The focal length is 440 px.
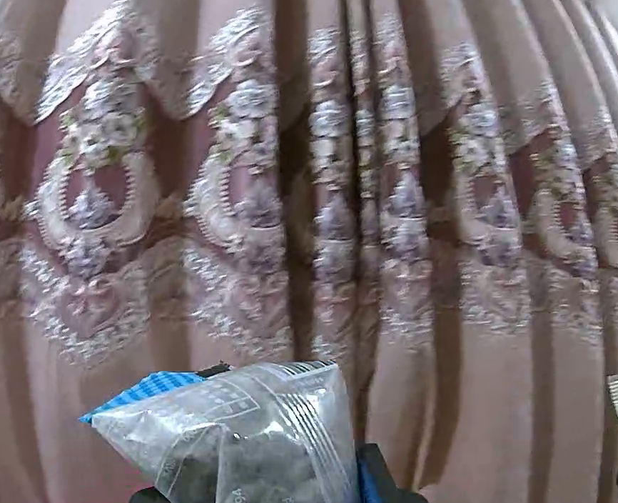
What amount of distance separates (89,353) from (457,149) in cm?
75.0

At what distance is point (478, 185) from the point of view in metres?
0.804

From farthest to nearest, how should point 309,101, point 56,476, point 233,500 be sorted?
point 309,101, point 56,476, point 233,500

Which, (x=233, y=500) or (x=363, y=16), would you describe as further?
(x=363, y=16)

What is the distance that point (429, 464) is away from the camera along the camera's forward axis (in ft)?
2.338

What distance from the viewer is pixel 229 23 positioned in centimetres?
73.3

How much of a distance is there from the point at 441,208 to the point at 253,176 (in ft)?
1.147

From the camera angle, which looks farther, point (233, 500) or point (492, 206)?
point (492, 206)

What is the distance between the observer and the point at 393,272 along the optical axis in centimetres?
73.3

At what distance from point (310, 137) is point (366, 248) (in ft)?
0.718

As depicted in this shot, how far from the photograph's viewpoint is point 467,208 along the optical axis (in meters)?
0.793

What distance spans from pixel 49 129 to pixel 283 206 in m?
0.424

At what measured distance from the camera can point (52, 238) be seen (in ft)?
1.997

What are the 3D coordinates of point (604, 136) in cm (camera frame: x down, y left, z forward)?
(-36.1, -82.0, 100.2)

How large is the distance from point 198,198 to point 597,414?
913 millimetres

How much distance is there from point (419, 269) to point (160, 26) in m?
0.631

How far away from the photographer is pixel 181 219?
0.697 m

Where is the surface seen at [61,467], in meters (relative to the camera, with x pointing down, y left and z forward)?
(0.339, 0.408, 0.573)

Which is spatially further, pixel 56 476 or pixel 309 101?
pixel 309 101

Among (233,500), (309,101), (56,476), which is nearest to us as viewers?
(233,500)

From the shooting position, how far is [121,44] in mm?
647

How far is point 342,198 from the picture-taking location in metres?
0.747

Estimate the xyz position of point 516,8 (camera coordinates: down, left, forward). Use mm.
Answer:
(-706, -576, 999)
